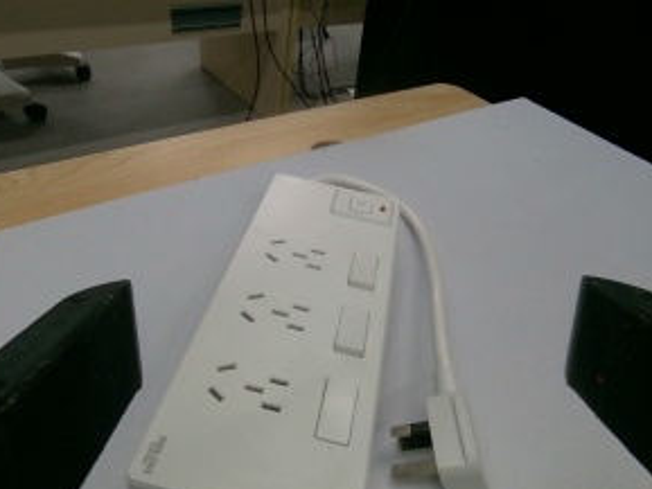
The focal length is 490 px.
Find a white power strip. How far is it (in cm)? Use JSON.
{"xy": [251, 465], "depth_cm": 18.0}
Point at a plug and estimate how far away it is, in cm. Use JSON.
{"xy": [443, 433], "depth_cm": 19.1}
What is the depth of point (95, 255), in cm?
28.4
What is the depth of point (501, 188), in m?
0.39
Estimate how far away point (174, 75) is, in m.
1.96
